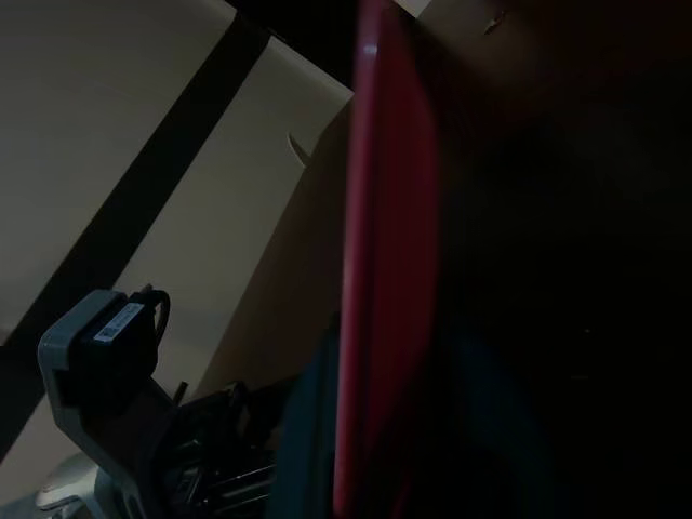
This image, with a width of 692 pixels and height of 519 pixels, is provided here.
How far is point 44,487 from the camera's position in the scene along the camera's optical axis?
0.242m

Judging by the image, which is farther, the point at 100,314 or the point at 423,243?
the point at 100,314

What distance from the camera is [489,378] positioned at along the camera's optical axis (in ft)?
0.265

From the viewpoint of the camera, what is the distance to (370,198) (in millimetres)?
67

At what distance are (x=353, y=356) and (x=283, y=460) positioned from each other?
2.6 cm

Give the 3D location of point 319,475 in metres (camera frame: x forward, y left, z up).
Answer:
(0.067, 0.004, -0.035)

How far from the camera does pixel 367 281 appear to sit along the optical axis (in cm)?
6.4

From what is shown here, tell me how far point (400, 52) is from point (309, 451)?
0.073 m

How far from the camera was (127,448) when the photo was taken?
19.0 cm

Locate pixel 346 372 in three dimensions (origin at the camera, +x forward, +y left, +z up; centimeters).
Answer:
(6.2, 0.0, -1.7)

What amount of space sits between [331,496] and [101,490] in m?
0.201

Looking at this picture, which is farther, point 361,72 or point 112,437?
point 112,437

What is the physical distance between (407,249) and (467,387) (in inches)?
1.12

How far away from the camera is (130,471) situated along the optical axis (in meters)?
0.185

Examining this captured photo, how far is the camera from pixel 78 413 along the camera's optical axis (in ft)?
0.586

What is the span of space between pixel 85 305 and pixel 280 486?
0.562 ft

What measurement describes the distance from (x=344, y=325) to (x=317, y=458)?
0.93 inches

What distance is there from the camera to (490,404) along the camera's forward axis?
0.076 metres

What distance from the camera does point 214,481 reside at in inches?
7.73

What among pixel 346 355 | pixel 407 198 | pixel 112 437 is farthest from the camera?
pixel 112 437

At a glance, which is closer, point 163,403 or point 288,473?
point 288,473

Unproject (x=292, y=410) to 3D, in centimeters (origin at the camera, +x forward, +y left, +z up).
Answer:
(8.1, 1.0, -3.0)

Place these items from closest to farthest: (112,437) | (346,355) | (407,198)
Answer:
(346,355) → (407,198) → (112,437)
